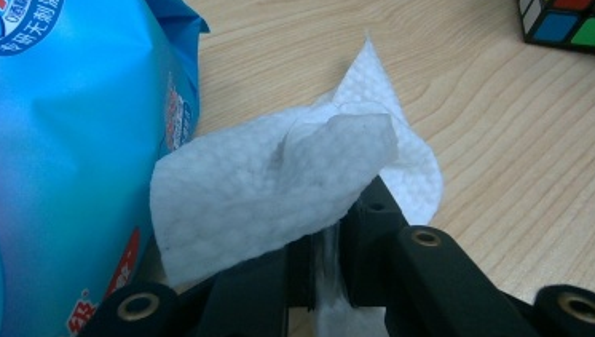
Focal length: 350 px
### Estimate the camera's range to the crinkly blue pack near (55, 141).
A. 6.7 inches
B. 1.6 inches
C. 2.5 inches
D. 4.1 inches
C

### Determine whether pixel (224, 61) is positioned farther from the camera than pixel (343, 168).
A. Yes
B. No
A

### Camera distance of pixel (82, 208)?
A. 1.6 inches
B. 2.6 inches
B

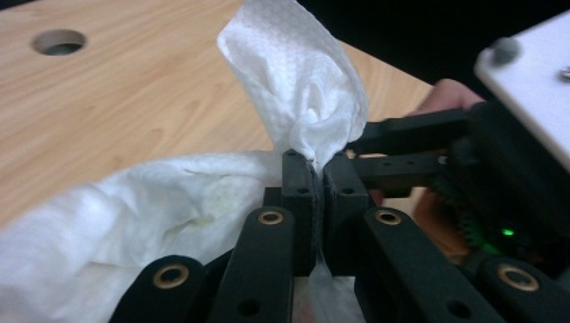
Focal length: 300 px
### Estimate the camera's range to the white wet wipe near (296, 80).
A. 4.7 inches
B. 8.9 inches
C. 32.0 inches
D. 16.9 inches
A

### Determine whether pixel (407, 183) is positioned farther from the camera than pixel (177, 109).
A. No
B. Yes
A

### Camera distance of pixel (463, 179)?
A. 38.0 inches
B. 9.5 inches
C. 4.8 inches
D. 19.0 inches
C

